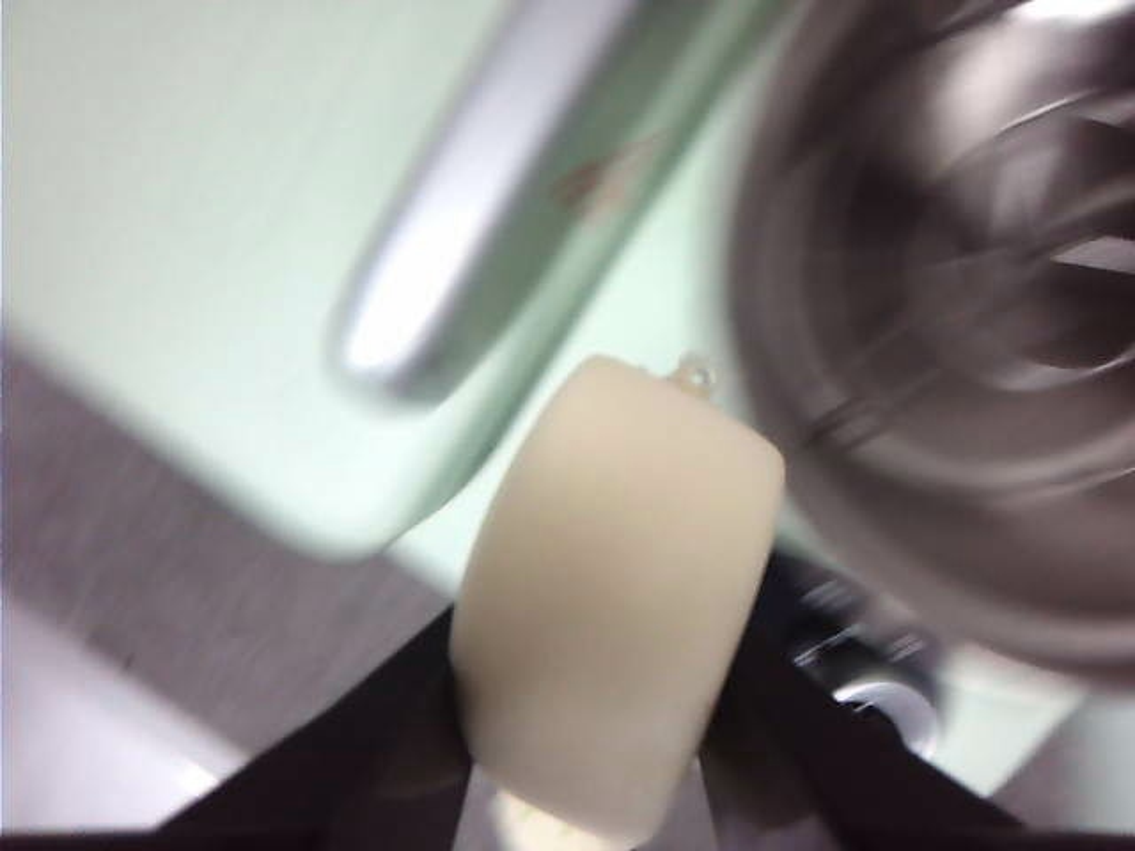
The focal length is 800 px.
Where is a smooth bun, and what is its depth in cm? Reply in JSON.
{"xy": [612, 640], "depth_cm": 8.4}
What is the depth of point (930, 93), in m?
0.188
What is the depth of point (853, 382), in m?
0.201
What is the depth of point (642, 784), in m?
0.088
